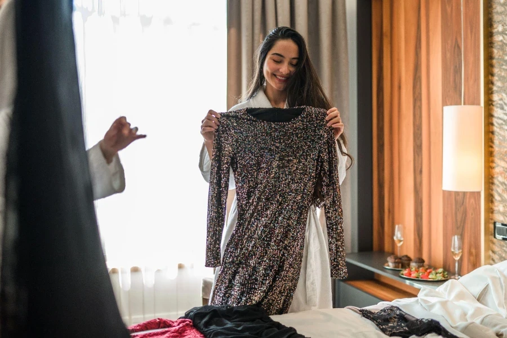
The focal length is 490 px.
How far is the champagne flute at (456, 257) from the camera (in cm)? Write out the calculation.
Edge pixels: (456, 234), (456, 279)
Physical size ~ 24.3 cm
Size in the image = 279 - 234 = 45 px
Depth = focal length * physical size / size in the image = 490 * 24.3 / 45 = 264.6 cm
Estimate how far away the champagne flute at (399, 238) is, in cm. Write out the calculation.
Edge pixels: (398, 224), (398, 256)
Physical size ~ 20.4 cm
Size in the image = 256 - 224 = 32 px
Depth = focal length * physical size / size in the image = 490 * 20.4 / 32 = 312.4 cm
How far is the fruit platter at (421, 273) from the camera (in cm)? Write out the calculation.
Edge pixels: (399, 273), (448, 275)
Physical size ~ 28.1 cm
Size in the image = sqrt((448 - 399)**2 + (275 - 273)**2) = 49 px
Depth = focal length * physical size / size in the image = 490 * 28.1 / 49 = 281.0 cm
